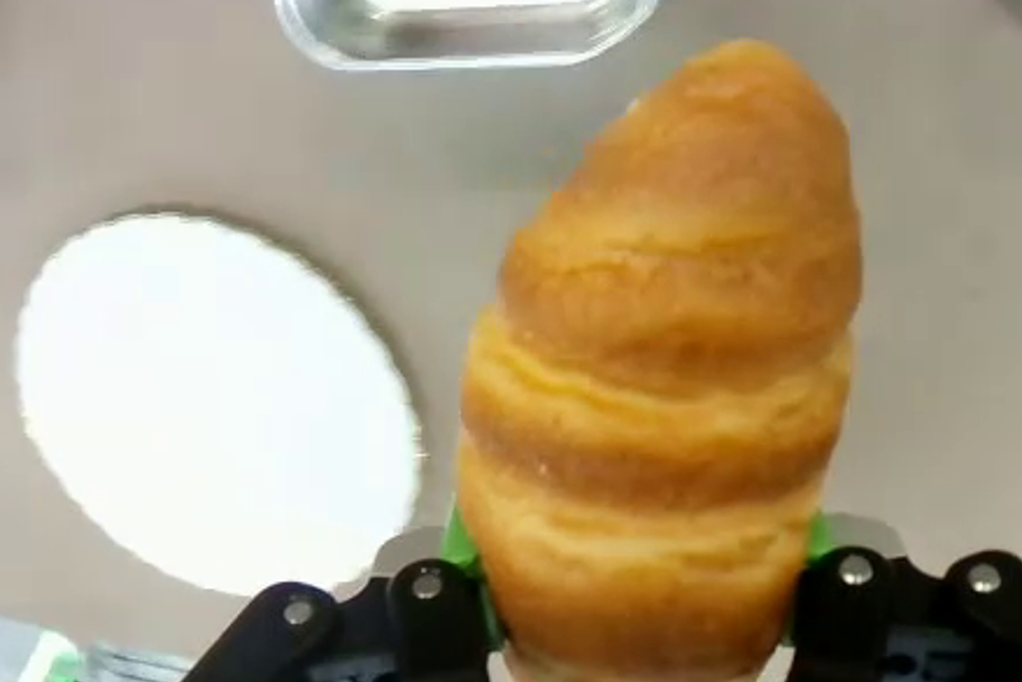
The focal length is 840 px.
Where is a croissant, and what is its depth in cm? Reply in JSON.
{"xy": [657, 368], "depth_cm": 10.3}
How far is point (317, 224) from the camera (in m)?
0.352
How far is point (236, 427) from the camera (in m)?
0.385
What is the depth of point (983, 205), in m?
0.344
